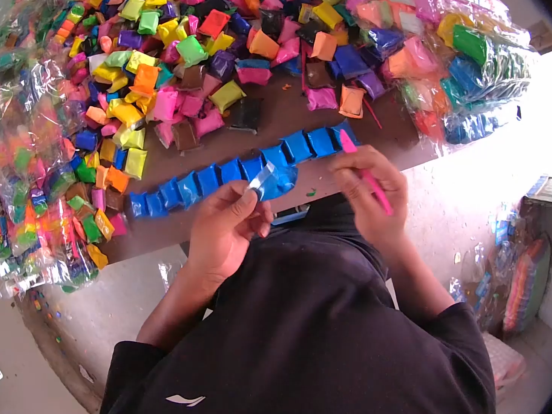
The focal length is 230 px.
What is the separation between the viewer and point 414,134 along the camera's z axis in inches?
15.86

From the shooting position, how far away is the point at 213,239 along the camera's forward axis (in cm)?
25.9

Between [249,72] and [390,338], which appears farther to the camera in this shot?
[249,72]

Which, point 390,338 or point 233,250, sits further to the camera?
point 233,250

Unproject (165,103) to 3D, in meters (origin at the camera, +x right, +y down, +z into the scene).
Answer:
(-0.202, -0.199, 0.369)

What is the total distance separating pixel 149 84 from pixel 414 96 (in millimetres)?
503

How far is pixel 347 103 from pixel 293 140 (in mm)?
127

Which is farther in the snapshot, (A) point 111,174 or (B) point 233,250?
(A) point 111,174

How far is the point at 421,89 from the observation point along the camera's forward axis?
12.37 inches

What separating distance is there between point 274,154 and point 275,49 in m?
0.21

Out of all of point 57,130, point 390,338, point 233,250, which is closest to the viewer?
point 390,338

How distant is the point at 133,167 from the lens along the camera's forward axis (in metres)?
0.42

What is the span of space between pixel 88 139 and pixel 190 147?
26.4 centimetres

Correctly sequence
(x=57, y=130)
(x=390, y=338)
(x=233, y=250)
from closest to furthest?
(x=390, y=338) < (x=233, y=250) < (x=57, y=130)

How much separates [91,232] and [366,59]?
712mm

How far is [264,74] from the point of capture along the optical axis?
0.36m

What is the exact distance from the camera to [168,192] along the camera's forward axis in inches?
16.28

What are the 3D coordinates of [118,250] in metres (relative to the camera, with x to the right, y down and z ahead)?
(-0.375, 0.105, 0.457)

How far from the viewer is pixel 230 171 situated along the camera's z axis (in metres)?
0.40

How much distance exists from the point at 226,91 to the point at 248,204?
0.846 feet

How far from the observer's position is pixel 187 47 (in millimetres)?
329

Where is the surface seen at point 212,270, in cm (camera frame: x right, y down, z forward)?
(-7.9, 8.1, 27.8)

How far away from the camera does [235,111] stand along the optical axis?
40.3 cm
